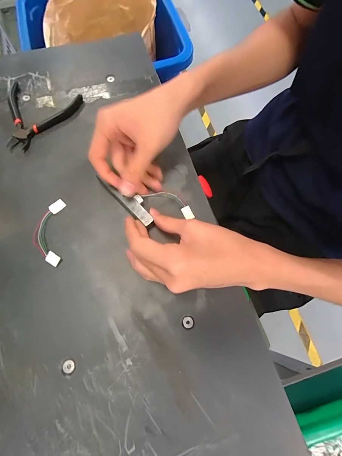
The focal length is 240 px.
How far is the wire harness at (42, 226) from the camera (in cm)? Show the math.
Endpoints: (59, 198), (53, 266)
Real size: about 8.2 cm
Apparent size = sqrt((59 - 53)^2 + (266 - 198)^2) = 68 px
Depth = focal length * real size / apparent size = 240 * 8.2 / 68 = 28.9 cm
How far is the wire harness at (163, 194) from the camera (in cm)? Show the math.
Endpoints: (134, 196), (195, 216)
Real size: about 8.1 cm
Apparent size = sqrt((195 - 134)^2 + (216 - 196)^2) = 64 px
Depth = focal length * real size / apparent size = 240 * 8.1 / 64 = 30.4 cm
